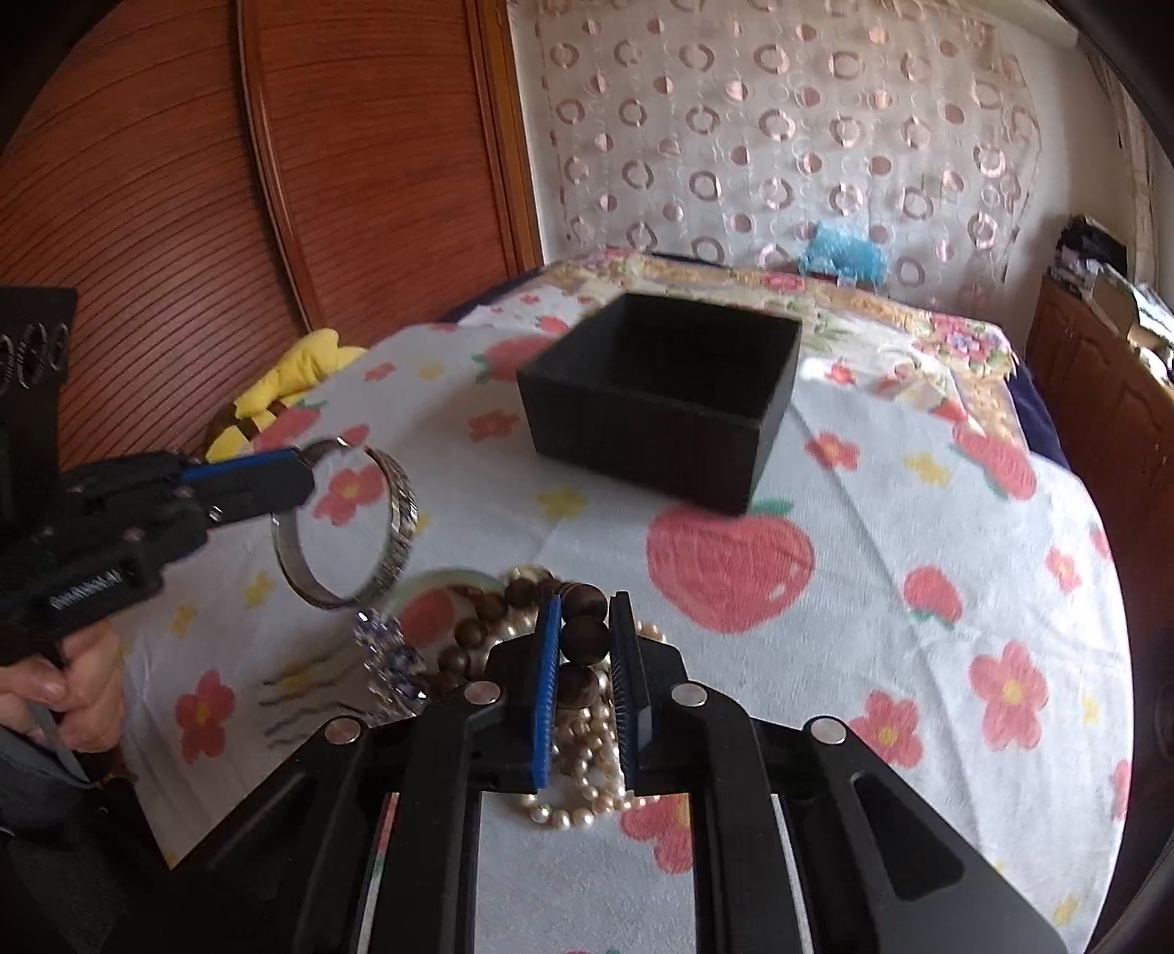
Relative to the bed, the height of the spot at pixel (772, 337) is 4.6 centimetres.
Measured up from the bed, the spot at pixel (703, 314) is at 5.0 centimetres.
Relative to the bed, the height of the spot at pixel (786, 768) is 9.1 centimetres.
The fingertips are 5.0 centimetres off the bed.
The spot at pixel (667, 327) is 3.7 centimetres above the bed.
